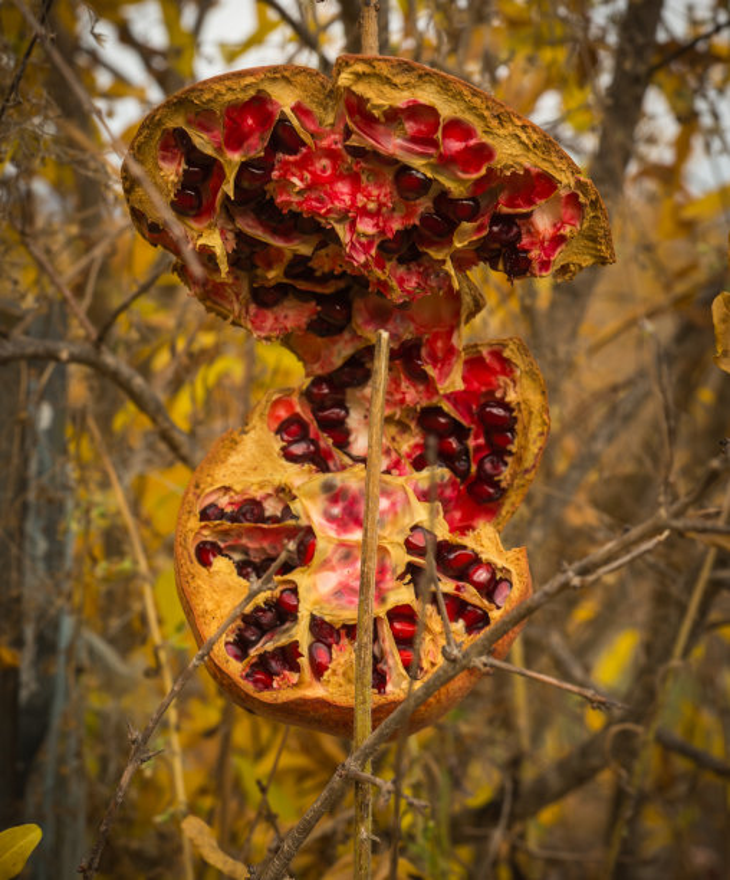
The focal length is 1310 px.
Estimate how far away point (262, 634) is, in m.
0.285
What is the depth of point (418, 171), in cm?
27.5
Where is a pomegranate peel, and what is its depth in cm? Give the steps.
Pixel: (355, 199)
Edges: (122, 181), (601, 207)
Span in the image = sqrt((601 - 122)^2 + (207 - 181)^2) = 480 px
True span ≈ 10.3 cm
Depth = focal length * true span / span in the image = 1310 * 10.3 / 480 = 28.1 cm
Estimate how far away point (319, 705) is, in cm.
26.2
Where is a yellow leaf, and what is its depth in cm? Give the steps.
Pixel: (211, 849)
Edges: (184, 818), (242, 879)
Span in the image = sqrt((242 - 184)^2 + (879 - 818)^2) = 84 px
True span ≈ 1.9 cm
Depth = focal length * true span / span in the image = 1310 * 1.9 / 84 = 29.6 cm
